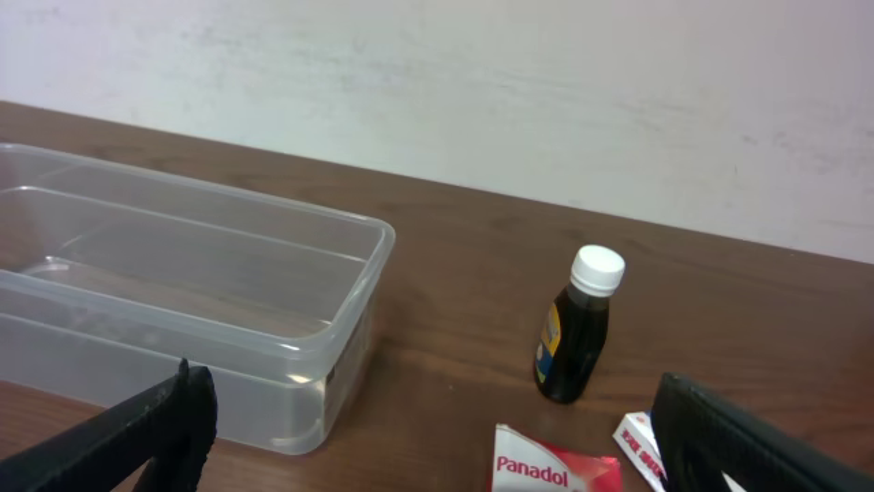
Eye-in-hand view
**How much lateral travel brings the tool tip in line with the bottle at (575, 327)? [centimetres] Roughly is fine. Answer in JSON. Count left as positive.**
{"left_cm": -9}

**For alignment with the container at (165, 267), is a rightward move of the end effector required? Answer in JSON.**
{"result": false}

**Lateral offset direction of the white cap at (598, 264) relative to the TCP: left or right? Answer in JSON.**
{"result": "right"}

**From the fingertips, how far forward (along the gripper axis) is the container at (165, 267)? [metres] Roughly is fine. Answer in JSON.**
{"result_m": 0.24}

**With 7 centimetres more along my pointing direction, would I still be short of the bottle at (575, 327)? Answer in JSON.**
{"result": true}

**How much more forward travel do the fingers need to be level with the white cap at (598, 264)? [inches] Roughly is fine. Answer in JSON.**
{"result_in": 7}

